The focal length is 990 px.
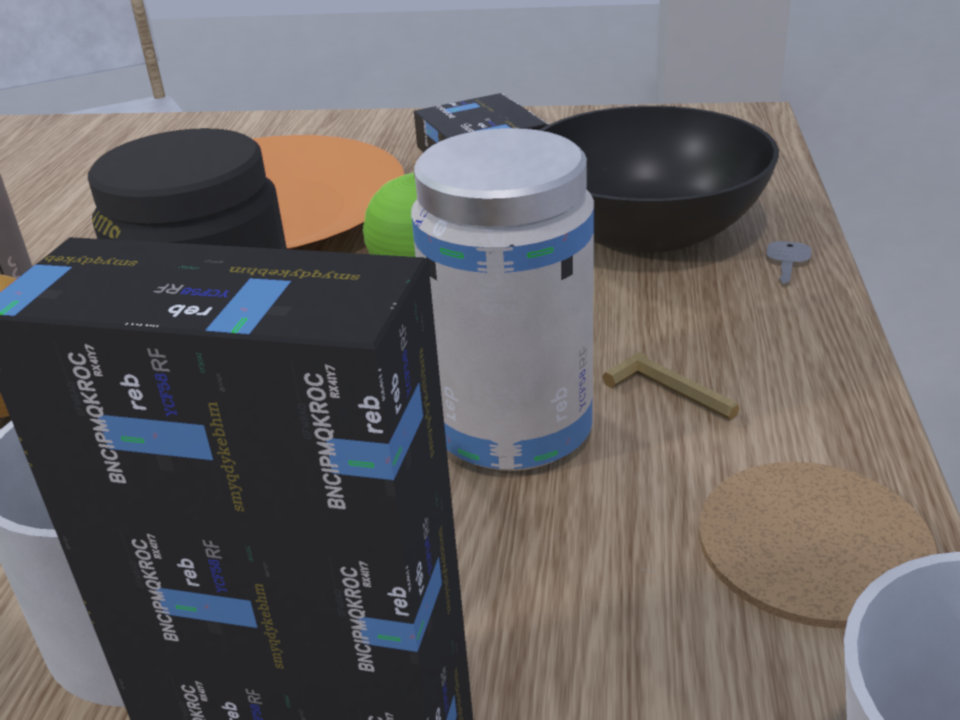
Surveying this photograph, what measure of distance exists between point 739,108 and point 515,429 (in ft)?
1.559

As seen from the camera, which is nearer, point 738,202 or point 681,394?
point 681,394

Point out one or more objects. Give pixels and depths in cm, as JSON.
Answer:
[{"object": "coaster", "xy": [807, 538], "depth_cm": 37.7}, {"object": "bowl", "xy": [668, 169], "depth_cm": 64.5}]

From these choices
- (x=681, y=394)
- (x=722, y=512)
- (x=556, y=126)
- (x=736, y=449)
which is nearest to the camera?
(x=722, y=512)

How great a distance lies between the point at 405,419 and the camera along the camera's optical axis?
21.2cm

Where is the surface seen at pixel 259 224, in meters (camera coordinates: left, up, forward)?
(0.089, 0.055, 0.403)

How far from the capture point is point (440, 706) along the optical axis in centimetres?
26.4

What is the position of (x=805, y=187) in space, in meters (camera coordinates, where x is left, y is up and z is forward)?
(-0.213, 0.113, 0.650)

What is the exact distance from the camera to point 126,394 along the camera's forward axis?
0.212m

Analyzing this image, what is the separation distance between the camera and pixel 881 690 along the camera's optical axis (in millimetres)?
272

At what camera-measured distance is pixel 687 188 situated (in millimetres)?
636

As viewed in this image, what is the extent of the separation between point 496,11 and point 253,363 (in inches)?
188.59

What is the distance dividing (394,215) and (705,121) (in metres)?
0.227

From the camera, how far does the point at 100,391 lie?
213 millimetres

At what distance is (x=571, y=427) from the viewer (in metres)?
0.419

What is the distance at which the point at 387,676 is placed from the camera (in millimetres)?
244

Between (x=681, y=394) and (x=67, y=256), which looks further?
(x=681, y=394)

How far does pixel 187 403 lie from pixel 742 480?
0.264 meters
